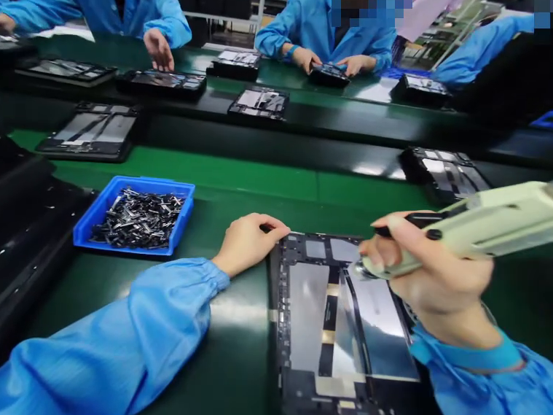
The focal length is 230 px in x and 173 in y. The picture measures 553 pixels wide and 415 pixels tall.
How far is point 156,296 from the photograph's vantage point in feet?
0.71

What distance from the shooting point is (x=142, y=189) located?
0.33 metres

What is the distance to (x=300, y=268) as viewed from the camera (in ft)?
1.06

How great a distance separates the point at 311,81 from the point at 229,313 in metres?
1.03

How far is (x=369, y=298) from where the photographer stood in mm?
394

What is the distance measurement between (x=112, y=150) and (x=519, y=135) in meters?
1.32

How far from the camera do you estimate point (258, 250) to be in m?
0.29

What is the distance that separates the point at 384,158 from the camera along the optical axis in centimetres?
60.1

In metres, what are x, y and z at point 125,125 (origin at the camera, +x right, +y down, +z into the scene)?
(-0.338, -0.242, 0.455)

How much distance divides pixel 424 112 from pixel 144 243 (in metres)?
1.09

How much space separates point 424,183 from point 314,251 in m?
0.38

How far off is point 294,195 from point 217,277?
0.27 meters

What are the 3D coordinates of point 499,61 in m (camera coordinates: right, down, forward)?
(0.742, -0.657, 0.827)

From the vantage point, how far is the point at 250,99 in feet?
2.16

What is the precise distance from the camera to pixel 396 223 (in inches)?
6.87

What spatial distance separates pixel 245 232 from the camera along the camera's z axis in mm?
295

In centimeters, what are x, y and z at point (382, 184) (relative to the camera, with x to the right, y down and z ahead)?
(23.0, -7.0, 54.4)
